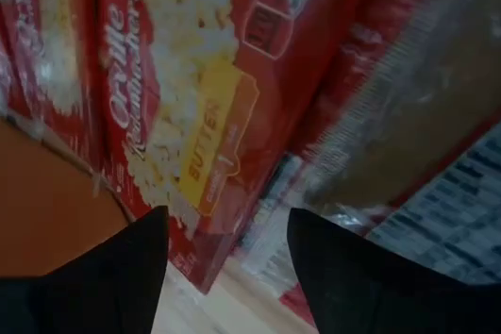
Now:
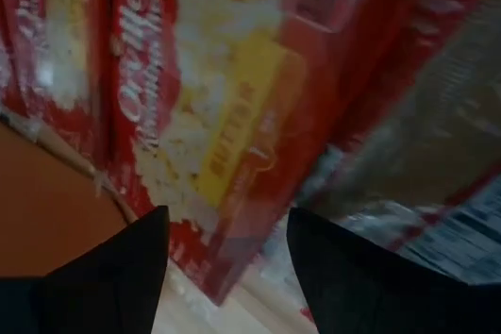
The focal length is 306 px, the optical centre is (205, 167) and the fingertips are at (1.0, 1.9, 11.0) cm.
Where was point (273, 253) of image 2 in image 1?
[250, 247]
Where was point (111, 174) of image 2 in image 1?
[108, 173]
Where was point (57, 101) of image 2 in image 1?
[56, 105]
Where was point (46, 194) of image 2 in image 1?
[50, 190]
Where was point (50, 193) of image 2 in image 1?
[53, 189]
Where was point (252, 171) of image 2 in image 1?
[222, 176]
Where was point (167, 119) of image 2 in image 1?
[150, 127]
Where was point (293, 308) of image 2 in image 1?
[273, 296]
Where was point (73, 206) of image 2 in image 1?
[74, 200]
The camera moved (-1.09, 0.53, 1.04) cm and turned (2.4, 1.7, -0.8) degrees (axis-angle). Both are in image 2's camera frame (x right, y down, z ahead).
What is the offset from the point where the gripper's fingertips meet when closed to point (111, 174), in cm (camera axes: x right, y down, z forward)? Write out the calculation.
Same point in image 1: (108, 173)
Lens distortion: small
Corrected for the turn = (108, 173) rotated by (-2.4, -1.7, 0.8) degrees = (98, 185)
Parallax in x = 98 - 111 = -13 px
Pixels from centre = 98 - 205 = -107 px
Depth = (focal length * move right - pixels from centre * move ahead) / parallax = (306 * (-1.09) - (-107) * 1.04) / (-13) = (-333.54 - (-111.28)) / (-13) = -222.26 / (-13) = 17.1 cm
Right of the camera = (x - centre x) * depth / focal length = (111 - 205) * 17.1 / 306 = -5.3 cm
Down from the camera = (y - centre y) * depth / focal length = (174 - 167) * 17.1 / 306 = 0.4 cm
Offset = (right, down, depth) - fingertips = (-5.3, 0.4, 17.1) - (1.0, 1.9, 11.0) = (-6.3, -1.5, 6.1) cm
Between the fingers? no
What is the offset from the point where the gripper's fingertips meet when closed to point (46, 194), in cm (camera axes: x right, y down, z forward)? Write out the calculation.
Same point in image 1: (50, 190)
Lens distortion: small
Corrected for the turn = (50, 190) rotated by (-2.4, -1.7, 0.8) degrees = (37, 201)
Parallax in x = 37 - 46 = -9 px, too small to triangulate
Estimated depth ≈ 18.8 cm
Right of the camera = (x - centre x) * depth / focal length = (46 - 205) * 18.8 / 306 = -9.8 cm
Down from the camera = (y - centre y) * depth / focal length = (194 - 167) * 18.8 / 306 = 1.7 cm
Offset = (right, down, depth) - fingertips = (-9.8, 1.7, 18.8) - (1.0, 1.9, 11.0) = (-10.8, -0.2, 7.8) cm
Between the fingers? no
